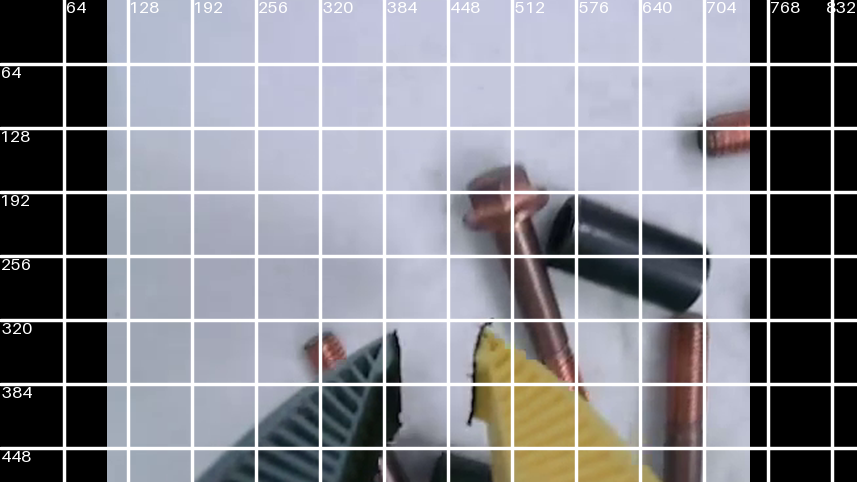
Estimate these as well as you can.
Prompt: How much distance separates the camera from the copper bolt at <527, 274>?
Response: 14.4 cm.

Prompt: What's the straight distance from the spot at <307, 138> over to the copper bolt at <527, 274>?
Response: 6.5 cm.

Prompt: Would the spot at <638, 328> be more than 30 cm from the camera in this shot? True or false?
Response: False.

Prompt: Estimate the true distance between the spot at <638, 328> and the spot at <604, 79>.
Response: 6.5 cm.

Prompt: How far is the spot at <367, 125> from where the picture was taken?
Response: 15.1 cm.

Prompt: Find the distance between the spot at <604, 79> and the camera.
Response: 14.7 cm.

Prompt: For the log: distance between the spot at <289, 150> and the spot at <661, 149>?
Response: 9.4 cm.

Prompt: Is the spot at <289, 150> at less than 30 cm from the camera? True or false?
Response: True.

